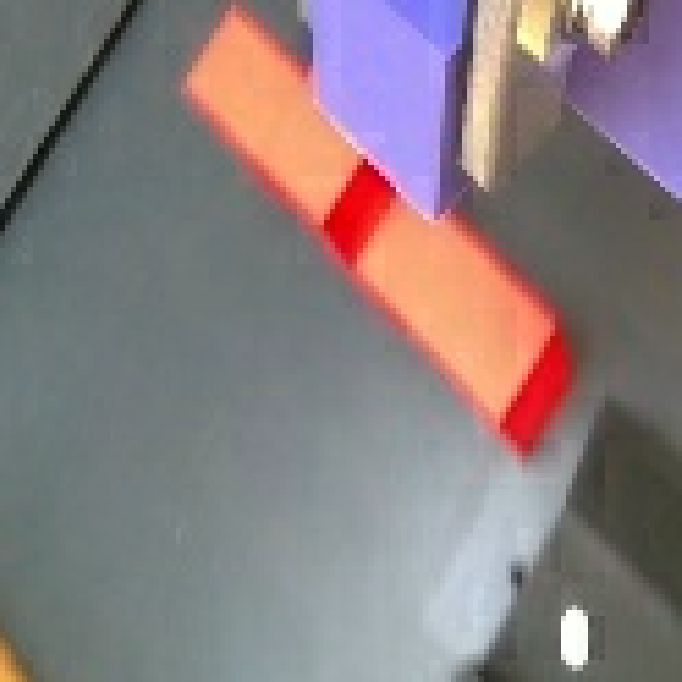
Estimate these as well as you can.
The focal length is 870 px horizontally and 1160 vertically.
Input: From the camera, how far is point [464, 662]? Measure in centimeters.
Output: Approx. 32.5 centimeters
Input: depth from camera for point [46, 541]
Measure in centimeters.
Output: Approx. 38.9 centimeters
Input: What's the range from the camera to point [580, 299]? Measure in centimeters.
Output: Approx. 33.4 centimeters
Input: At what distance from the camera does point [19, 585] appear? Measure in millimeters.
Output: Approx. 389 millimeters
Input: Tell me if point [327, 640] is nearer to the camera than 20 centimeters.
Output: No
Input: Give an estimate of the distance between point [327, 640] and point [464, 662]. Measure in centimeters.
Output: Approx. 5.4 centimeters
